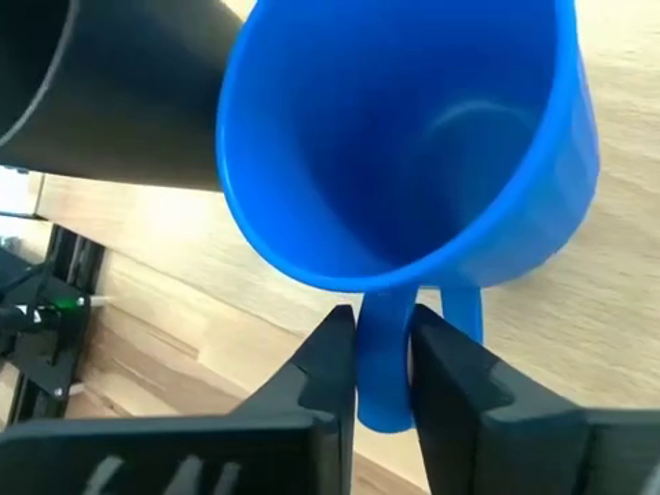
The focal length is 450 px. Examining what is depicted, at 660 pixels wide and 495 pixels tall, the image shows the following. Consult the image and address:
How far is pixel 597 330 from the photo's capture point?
0.154 metres

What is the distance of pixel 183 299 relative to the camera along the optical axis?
1.474 feet

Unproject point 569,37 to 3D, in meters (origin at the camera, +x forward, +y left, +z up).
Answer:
(0.064, -0.035, 0.031)

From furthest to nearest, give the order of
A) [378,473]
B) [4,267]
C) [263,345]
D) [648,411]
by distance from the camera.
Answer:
[4,267] → [263,345] → [378,473] → [648,411]

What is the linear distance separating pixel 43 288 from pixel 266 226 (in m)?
0.521

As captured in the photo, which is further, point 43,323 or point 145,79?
point 43,323

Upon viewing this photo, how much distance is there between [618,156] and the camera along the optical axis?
0.503ft

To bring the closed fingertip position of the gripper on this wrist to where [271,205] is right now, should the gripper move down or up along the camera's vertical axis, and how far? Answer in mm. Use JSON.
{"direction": "up", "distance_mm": 29}

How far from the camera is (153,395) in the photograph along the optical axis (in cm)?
46.1

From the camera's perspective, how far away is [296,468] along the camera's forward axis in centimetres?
3.7

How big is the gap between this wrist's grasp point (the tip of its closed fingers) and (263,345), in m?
0.308

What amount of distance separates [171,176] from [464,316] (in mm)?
104

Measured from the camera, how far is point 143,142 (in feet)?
0.413

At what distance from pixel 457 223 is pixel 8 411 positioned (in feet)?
2.064

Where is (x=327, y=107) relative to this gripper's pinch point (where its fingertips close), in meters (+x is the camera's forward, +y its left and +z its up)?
(0.021, 0.014, 0.059)

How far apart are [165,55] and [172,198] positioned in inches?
5.93

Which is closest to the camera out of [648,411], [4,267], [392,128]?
[648,411]

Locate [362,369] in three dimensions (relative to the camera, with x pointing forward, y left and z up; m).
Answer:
(0.093, -0.007, -0.025)

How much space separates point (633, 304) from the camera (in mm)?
149

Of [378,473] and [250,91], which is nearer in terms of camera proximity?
[250,91]

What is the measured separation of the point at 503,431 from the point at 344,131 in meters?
0.103

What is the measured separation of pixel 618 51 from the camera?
15.5 cm

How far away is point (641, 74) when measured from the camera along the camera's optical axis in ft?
0.497

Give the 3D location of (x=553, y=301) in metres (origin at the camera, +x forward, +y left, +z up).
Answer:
(0.161, -0.082, -0.020)

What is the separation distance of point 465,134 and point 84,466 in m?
0.140

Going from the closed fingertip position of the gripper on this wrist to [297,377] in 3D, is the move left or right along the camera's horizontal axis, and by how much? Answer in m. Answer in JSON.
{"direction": "left", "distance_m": 0.018}

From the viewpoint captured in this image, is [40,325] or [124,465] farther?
[40,325]
